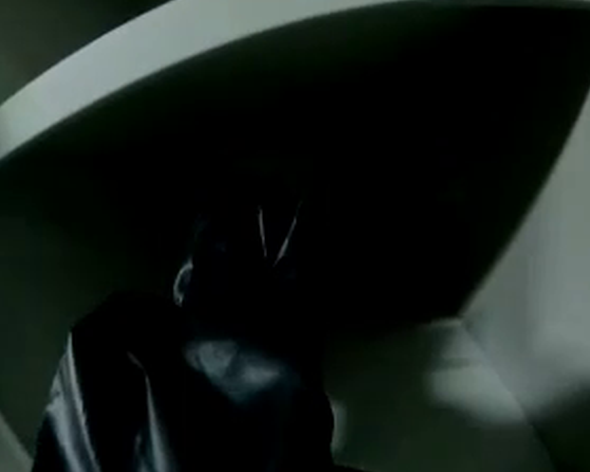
**The surface at x=1, y=267 — depth?**
10.9 cm

**Looking at this photo, what's the depth of the surface at x=102, y=113?**
10.4 cm

**Tell me the distance from the camera to the surface at x=20, y=109.**
9.0 cm

**how about the surface at x=527, y=269, is it farther than 8 cm from the camera**
yes

**Tell me the distance from the viewpoint to the surface at x=457, y=343.**
25.3 cm

